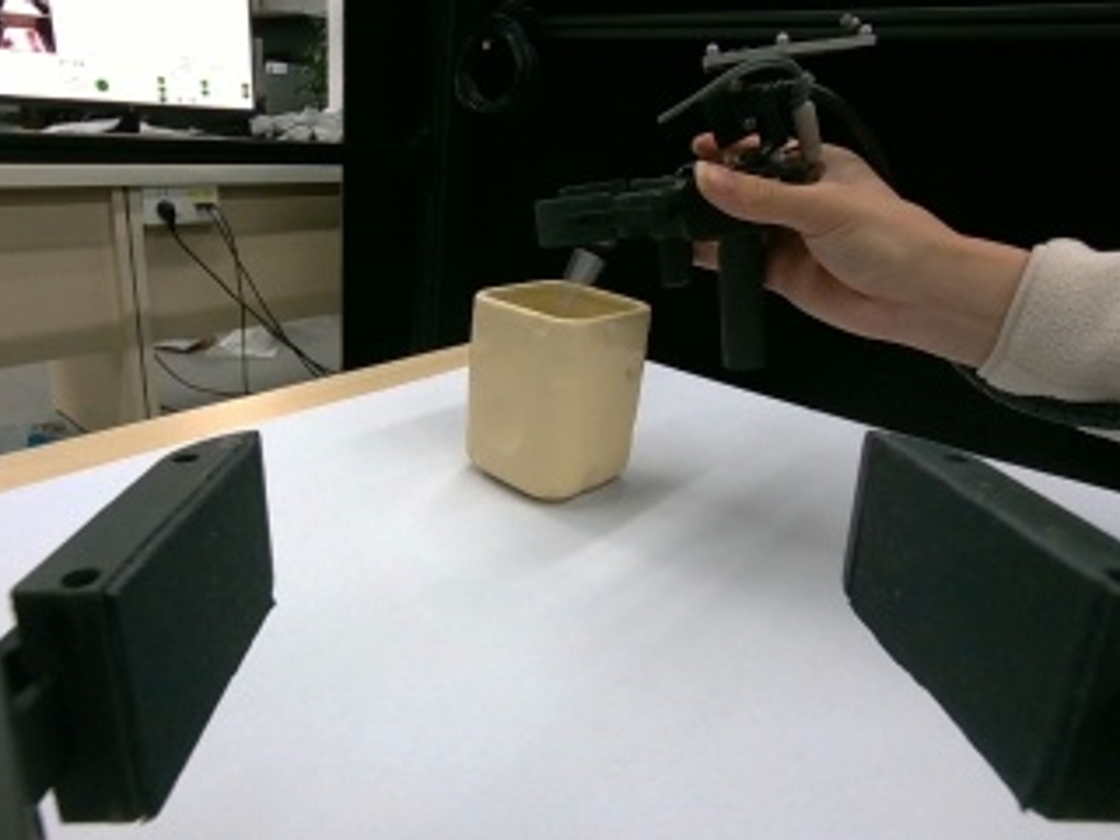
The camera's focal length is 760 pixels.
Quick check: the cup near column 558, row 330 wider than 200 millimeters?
nope

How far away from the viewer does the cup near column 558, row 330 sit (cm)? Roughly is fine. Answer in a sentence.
The distance between the lens and the cup near column 558, row 330 is 40 centimeters.

